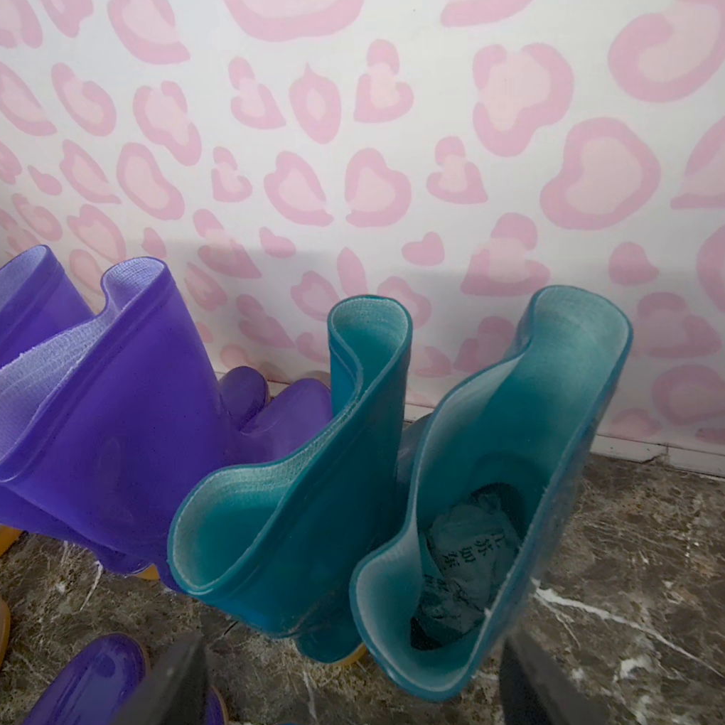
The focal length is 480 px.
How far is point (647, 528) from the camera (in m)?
0.41
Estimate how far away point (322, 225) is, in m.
0.42
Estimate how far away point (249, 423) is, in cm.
51.3
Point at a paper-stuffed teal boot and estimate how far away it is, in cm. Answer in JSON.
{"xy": [441, 588], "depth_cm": 31.3}
